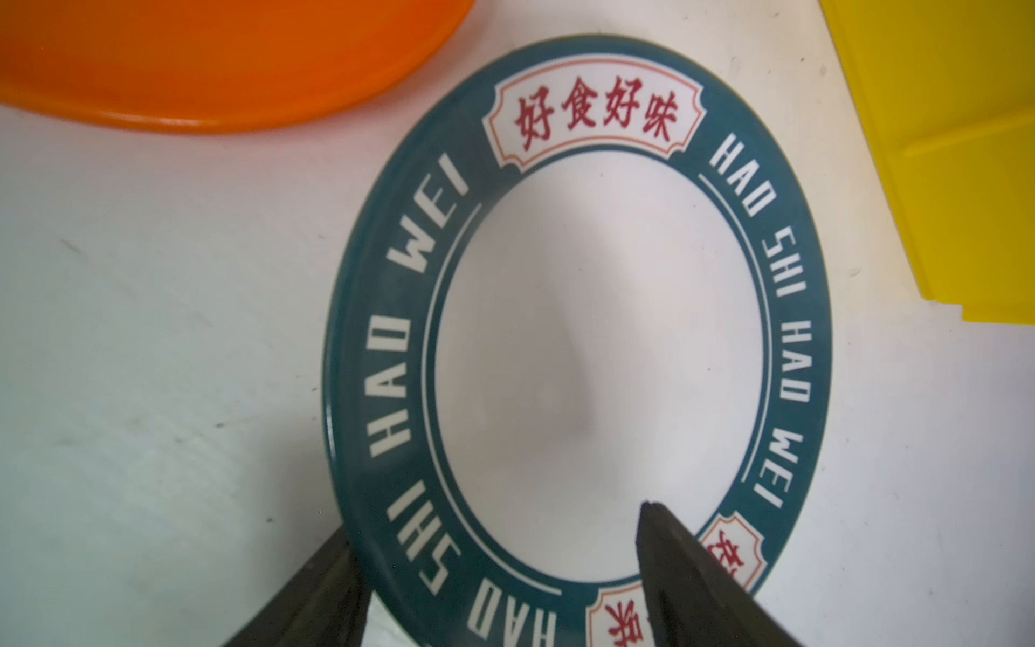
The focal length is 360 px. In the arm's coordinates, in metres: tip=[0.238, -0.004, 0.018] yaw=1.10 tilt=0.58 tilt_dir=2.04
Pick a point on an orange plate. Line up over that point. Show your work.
Orange plate: pixel (195, 66)
Spot straight below the gripper: (497, 513)
Error right in the image ≈ -0.064 m
Error up in the image ≈ 0.097 m
Image right, in the arm's axes = (cos(yaw), sin(yaw)) = (cos(1.10), sin(1.10)) = (0.454, 0.891)
Image up, in the arm's axes = (-sin(yaw), cos(yaw)) = (-0.891, 0.454)
Move = error right * image right + error up * image up = -0.064 * (0.454, 0.891) + 0.097 * (-0.891, 0.454) = (-0.115, -0.013) m
Target = tip + move = (0.238, -0.004) + (-0.115, -0.013) = (0.123, -0.017) m
Distance to move = sqrt((-0.115)^2 + (-0.013)^2) = 0.116 m
Lined up to begin with (within 0.02 m)? 0.116 >= 0.02, so no
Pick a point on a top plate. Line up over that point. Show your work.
Top plate: pixel (577, 358)
Spot straight below the gripper: (497, 513)
Error right in the image ≈ 0.026 m
Error up in the image ≈ 0.040 m
Image right, in the arm's axes = (cos(yaw), sin(yaw)) = (cos(1.10), sin(1.10)) = (0.454, 0.891)
Image up, in the arm's axes = (-sin(yaw), cos(yaw)) = (-0.891, 0.454)
Move = error right * image right + error up * image up = 0.026 * (0.454, 0.891) + 0.040 * (-0.891, 0.454) = (-0.024, 0.041) m
Target = tip + move = (0.238, -0.004) + (-0.024, 0.041) = (0.214, 0.037) m
Distance to move = sqrt((-0.024)^2 + 0.041^2) = 0.048 m
Lined up to begin with (within 0.02 m)? 0.048 >= 0.02, so no
